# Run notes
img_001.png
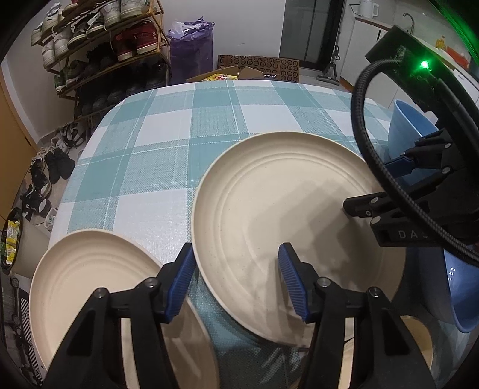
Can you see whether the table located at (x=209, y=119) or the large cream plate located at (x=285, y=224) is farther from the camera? The table
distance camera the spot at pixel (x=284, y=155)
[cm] 18.8 centimetres
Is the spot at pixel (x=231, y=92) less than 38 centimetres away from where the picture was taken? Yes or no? Yes
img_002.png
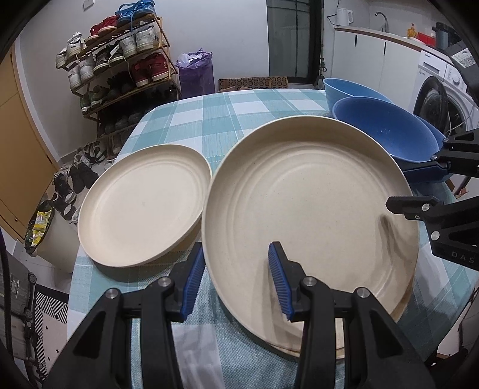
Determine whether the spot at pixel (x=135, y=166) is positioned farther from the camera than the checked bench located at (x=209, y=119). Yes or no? No
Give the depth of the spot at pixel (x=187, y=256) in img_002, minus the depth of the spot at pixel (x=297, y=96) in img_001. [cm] -11.9 centimetres
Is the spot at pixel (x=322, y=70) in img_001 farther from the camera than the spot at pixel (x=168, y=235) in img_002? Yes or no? Yes
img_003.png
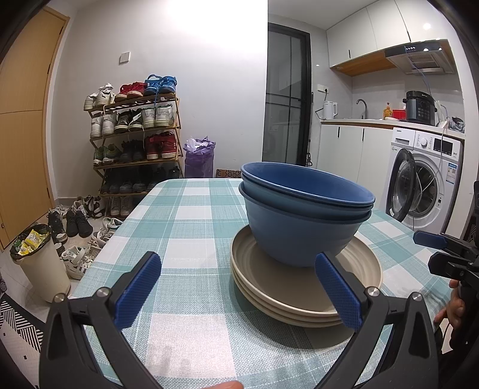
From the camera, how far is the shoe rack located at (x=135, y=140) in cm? 112.7 centimetres
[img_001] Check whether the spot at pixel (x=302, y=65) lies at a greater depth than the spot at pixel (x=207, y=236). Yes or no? Yes
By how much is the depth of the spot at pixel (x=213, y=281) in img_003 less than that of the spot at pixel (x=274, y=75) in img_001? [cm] 65.1 centimetres
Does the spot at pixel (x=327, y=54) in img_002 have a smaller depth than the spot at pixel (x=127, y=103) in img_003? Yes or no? No
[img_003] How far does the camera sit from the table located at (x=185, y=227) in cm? 33.3 centimetres
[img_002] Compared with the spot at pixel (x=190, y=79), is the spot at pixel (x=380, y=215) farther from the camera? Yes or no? No
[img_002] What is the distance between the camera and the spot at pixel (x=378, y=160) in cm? 14.3 centimetres
